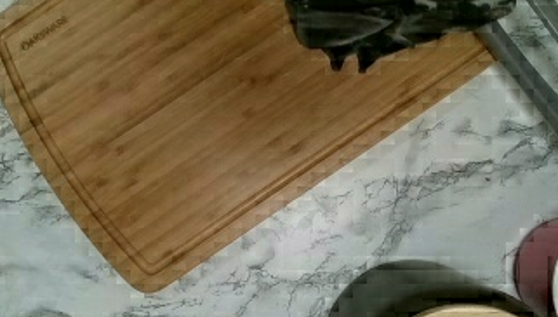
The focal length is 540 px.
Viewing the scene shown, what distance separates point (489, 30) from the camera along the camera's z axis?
47.3 cm

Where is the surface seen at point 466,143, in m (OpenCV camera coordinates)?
(0.172, -0.014, 0.501)

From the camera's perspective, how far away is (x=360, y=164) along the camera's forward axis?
0.50 m

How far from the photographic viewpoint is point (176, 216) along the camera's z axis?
1.566 ft

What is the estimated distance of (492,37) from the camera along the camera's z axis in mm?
473

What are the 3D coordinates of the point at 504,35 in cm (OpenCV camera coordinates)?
(19.5, -10.6, 47.3)

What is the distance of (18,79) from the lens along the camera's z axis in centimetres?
48.3

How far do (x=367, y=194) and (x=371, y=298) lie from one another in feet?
0.38

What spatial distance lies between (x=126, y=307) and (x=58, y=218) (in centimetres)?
10.2

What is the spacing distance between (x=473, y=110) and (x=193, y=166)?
26.2 cm

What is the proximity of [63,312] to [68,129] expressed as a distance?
0.546 feet

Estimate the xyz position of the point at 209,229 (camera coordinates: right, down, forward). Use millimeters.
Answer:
(-62, 63, 479)

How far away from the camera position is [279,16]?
48.8cm

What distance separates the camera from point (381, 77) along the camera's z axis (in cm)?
48.6

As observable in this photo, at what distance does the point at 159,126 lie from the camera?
48.0 centimetres

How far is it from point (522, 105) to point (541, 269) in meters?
0.15

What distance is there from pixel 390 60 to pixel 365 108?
4.9 centimetres

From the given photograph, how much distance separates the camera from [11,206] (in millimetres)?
487
